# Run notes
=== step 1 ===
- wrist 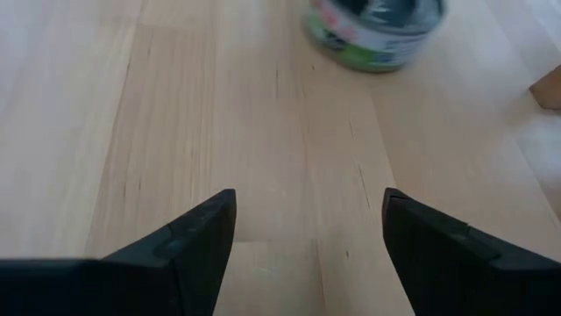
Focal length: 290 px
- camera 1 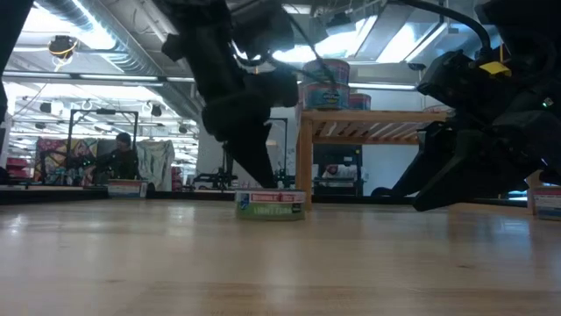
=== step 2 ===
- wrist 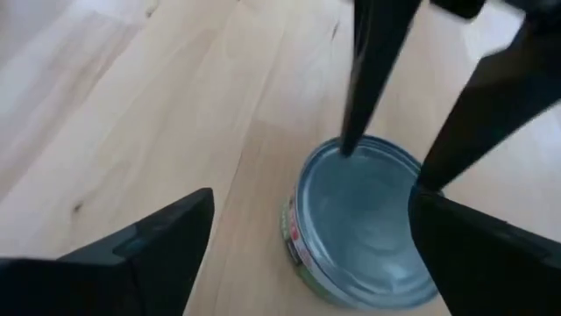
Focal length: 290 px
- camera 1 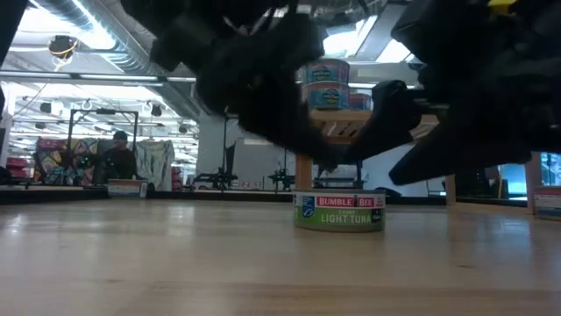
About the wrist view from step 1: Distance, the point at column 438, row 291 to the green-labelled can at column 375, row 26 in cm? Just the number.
14.3
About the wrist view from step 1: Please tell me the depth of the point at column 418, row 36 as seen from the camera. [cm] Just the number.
17.2
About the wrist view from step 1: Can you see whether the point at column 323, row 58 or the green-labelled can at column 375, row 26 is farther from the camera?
point at column 323, row 58
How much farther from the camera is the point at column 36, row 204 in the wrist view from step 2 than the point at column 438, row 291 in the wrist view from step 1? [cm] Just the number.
6.2
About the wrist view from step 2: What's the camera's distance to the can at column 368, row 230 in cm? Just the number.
13.0
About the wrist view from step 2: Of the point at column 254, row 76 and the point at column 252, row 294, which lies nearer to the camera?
point at column 252, row 294
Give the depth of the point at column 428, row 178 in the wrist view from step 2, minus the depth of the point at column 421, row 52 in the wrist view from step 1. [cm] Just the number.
-9.4
